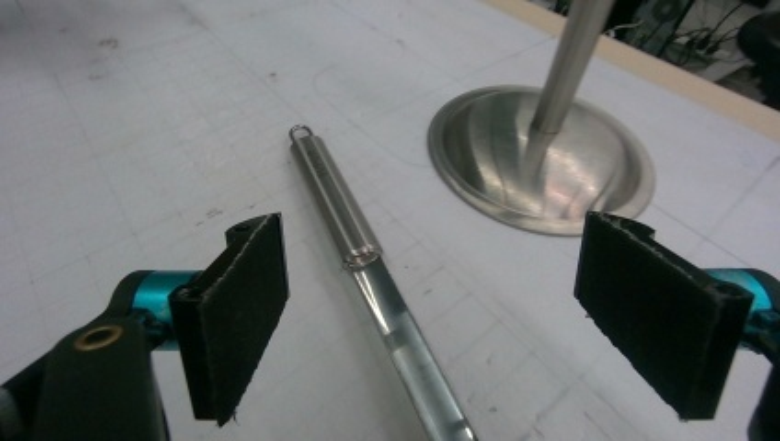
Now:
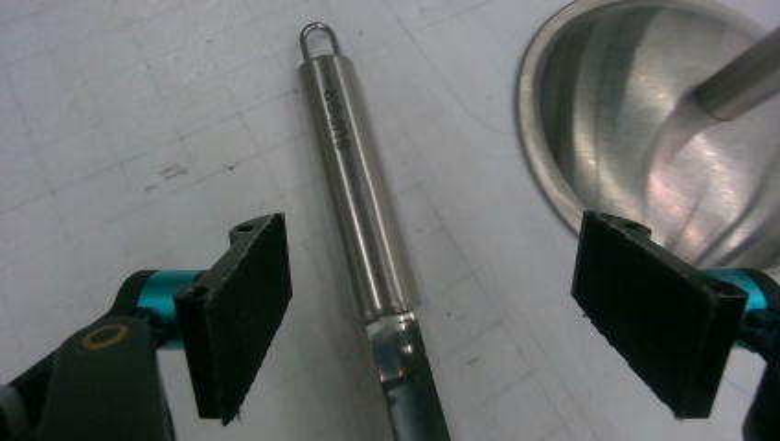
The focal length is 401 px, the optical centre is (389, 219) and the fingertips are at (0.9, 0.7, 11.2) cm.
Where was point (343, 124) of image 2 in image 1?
[319, 165]
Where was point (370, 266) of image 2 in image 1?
[345, 231]
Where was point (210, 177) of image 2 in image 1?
[238, 213]
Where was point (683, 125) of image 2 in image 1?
[541, 149]
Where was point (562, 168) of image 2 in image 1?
[476, 187]
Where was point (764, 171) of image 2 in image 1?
[599, 163]
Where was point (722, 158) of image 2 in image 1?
[573, 163]
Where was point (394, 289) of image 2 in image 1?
[362, 240]
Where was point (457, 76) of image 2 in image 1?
[389, 141]
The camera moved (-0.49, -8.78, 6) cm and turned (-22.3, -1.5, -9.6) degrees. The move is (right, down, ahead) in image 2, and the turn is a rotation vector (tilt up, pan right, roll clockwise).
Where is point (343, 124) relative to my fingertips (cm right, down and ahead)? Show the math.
Match in image 1: (319, 165)
Lens distortion: small
Without the rotation = (319, 165) rotated by (22.3, 1.5, 9.6) degrees = (346, -23)
Shift in y = -23 - 124 = -147 px
Pixels from centre = -23 - 219 = -242 px
Depth = (focal length × move down - pixels from centre × move ahead) / shift = (401 × (-8.78) - (-242) × 6) / (-147) = (-3520.78 - (-1452)) / (-147) = -2068.78 / (-147) = 14.1 cm
Right of the camera = (x - centre x) × depth / focal length = (343 - 389) × 14.1 / 401 = -1.6 cm
Down from the camera = (y - centre y) × depth / focal length = (124 - 219) × 14.1 / 401 = -3.3 cm
Offset = (right, down, depth) - fingertips = (-1.6, -3.3, 14.1) - (0.9, 0.7, 11.2) = (-2.5, -4.0, 2.9) cm
Between the fingers? no
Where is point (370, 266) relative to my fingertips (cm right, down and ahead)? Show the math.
Match in image 1: (345, 231)
Lens distortion: small
Without the rotation = (345, 231) rotated by (22.3, 1.5, 9.6) degrees = (365, 62)
Shift in y = 62 - 266 = -204 px
Pixels from centre = 62 - 219 = -157 px
Depth = (focal length × move down - pixels from centre × move ahead) / shift = (401 × (-8.78) - (-157) × 6) / (-204) = (-3520.78 - (-942)) / (-204) = -2578.78 / (-204) = 12.6 cm
Right of the camera = (x - centre x) × depth / focal length = (370 - 389) × 12.6 / 401 = -0.6 cm
Down from the camera = (y - centre y) × depth / focal length = (266 - 219) × 12.6 / 401 = 1.5 cm
Offset = (right, down, depth) - fingertips = (-0.6, 1.5, 12.6) - (0.9, 0.7, 11.2) = (-1.5, 0.8, 1.4) cm
Between the fingers? maybe
